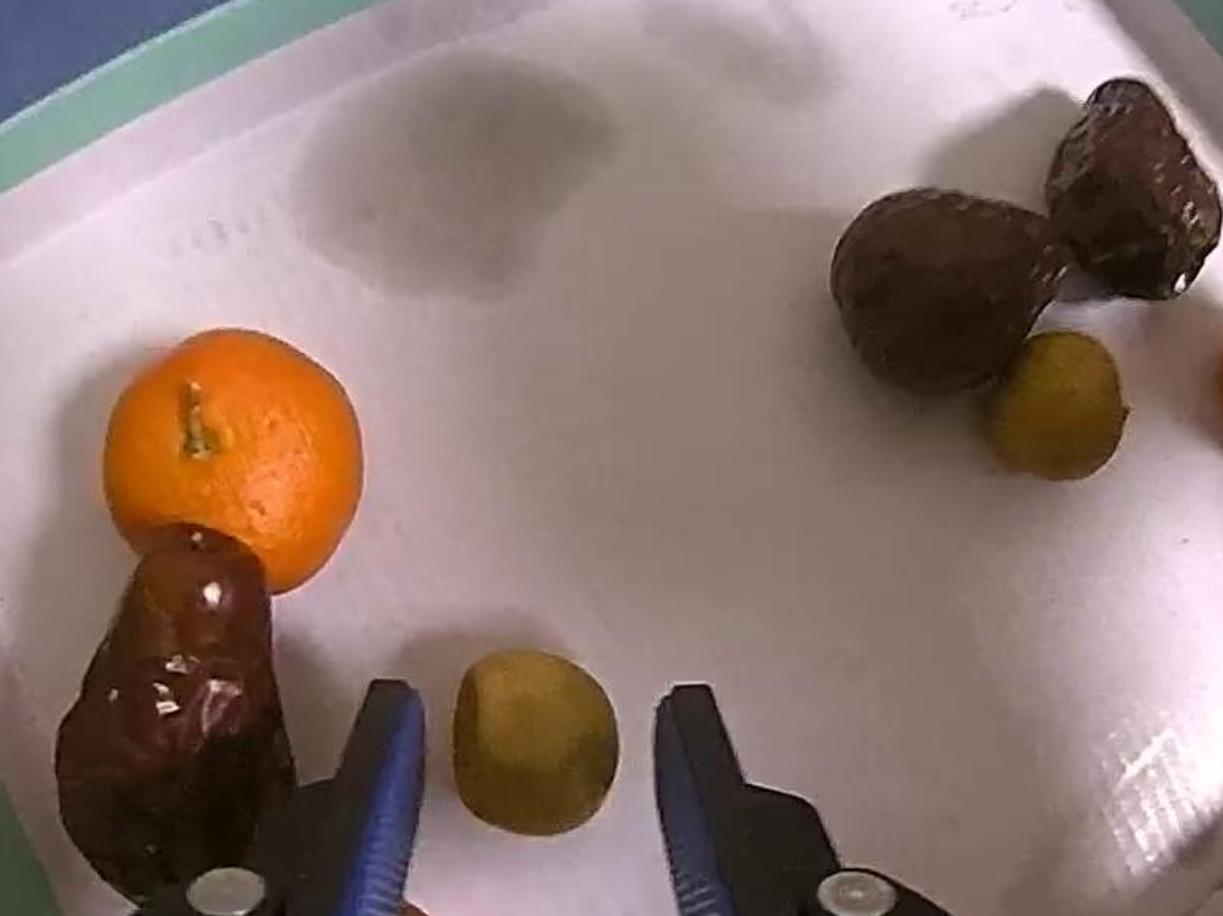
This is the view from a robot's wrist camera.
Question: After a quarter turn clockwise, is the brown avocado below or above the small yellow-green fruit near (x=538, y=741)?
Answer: above

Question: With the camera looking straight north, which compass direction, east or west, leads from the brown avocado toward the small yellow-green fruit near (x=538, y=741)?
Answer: east

